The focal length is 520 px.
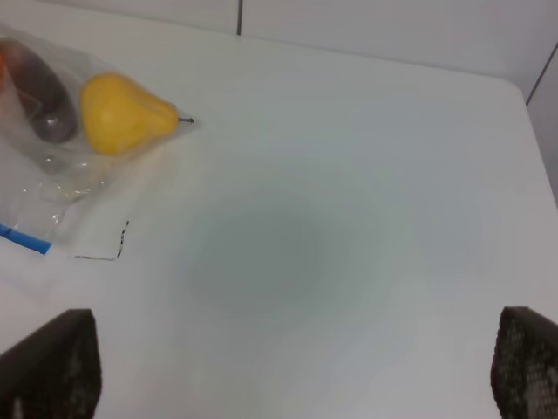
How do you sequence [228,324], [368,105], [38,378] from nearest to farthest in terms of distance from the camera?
[38,378] < [228,324] < [368,105]

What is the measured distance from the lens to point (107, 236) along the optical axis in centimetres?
47.0

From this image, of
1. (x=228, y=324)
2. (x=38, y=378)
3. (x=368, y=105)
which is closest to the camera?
(x=38, y=378)

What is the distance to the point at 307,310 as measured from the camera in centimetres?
43.6

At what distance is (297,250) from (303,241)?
1.2 centimetres

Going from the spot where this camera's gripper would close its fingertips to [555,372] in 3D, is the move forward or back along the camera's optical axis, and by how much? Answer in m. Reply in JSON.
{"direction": "back", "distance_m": 0.023}

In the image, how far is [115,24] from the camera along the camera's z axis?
70.8 cm

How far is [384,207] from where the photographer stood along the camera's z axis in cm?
52.4

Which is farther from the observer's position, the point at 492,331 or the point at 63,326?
the point at 492,331

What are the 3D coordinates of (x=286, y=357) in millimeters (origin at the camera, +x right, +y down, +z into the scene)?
(7, 111, 407)

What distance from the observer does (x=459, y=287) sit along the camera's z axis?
0.466 metres

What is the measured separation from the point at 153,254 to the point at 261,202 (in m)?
0.117

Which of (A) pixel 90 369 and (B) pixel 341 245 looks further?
(B) pixel 341 245

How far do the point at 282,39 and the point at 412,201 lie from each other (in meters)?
0.314

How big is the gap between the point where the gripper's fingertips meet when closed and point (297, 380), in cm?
29.2

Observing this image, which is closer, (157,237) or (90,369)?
(90,369)

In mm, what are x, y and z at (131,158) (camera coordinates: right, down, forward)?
(-149, -56, 538)

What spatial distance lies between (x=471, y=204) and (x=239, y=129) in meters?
0.259

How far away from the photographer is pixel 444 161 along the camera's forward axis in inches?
22.79

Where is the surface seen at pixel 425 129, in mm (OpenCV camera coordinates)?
(172, -97, 614)

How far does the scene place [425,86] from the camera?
67.4cm

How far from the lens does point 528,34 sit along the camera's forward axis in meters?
0.661

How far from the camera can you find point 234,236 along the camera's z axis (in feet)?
1.584

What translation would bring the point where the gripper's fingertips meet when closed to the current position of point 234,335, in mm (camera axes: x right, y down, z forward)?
(-38, 66, 296)

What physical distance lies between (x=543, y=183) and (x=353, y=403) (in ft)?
1.112

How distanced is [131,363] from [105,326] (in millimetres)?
40

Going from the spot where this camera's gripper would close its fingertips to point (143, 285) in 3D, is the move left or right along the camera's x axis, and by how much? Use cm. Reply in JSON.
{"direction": "left", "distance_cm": 11.6}
